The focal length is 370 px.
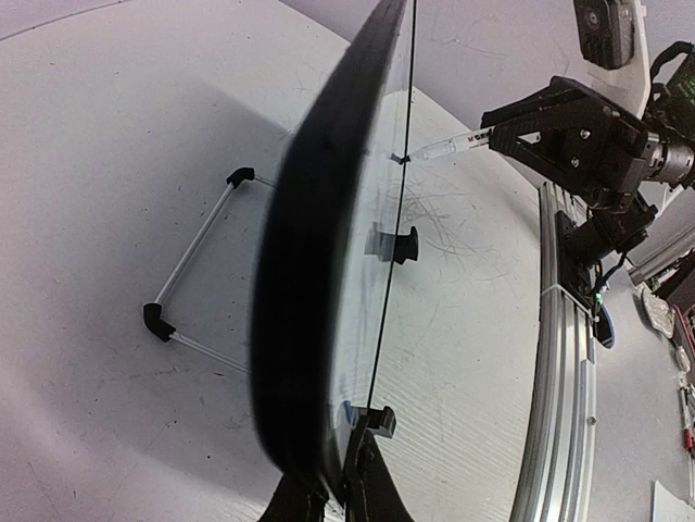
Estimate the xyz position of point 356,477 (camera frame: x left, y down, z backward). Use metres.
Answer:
(-0.004, 0.049, -0.071)

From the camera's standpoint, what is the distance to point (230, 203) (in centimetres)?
28.4

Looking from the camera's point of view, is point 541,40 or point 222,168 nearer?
point 222,168

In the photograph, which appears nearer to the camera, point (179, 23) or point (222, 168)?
point (222, 168)

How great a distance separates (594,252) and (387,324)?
383 mm

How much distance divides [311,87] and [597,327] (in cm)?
52.0

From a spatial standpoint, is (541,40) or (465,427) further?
(541,40)

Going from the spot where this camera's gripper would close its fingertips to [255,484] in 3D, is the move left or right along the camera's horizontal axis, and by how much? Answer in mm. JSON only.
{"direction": "left", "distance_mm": 47}

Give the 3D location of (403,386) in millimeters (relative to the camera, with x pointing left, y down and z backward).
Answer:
(-49, 99, -263)

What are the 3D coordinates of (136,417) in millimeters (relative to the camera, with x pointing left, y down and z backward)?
(112, 90, -171)

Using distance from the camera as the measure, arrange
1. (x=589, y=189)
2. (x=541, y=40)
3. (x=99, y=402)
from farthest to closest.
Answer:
(x=541, y=40)
(x=589, y=189)
(x=99, y=402)

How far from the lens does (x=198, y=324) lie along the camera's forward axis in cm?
21.9

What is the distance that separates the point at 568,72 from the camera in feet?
1.64

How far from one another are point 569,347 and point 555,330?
3.0 cm

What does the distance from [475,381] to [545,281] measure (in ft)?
0.74

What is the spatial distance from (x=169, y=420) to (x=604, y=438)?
46.5 cm

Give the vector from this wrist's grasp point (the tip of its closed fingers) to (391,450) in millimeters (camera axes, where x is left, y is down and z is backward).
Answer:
(-36, 83, -136)

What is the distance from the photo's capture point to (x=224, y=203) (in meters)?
0.28

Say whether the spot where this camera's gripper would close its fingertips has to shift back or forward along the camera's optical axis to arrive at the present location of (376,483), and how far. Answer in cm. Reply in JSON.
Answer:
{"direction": "back", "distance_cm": 2.7}

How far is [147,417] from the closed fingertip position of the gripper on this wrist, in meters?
0.14

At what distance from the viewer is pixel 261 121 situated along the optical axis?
359 millimetres

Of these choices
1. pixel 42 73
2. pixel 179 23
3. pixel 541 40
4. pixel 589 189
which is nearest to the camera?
pixel 589 189

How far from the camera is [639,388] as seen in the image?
0.43 metres

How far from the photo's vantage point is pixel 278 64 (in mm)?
444

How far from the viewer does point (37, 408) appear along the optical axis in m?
0.14

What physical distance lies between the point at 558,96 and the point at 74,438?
1.178ft

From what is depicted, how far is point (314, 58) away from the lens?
50.2cm
